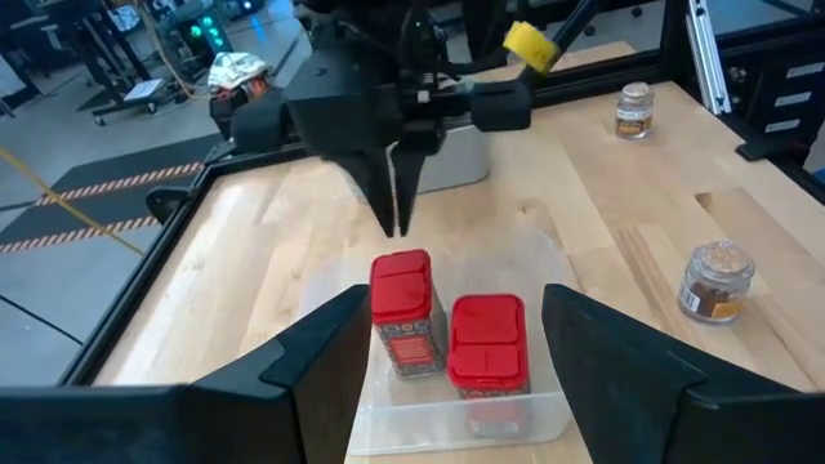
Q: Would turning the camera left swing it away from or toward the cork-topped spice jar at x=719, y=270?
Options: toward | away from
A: away from
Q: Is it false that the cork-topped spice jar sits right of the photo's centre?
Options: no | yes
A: no
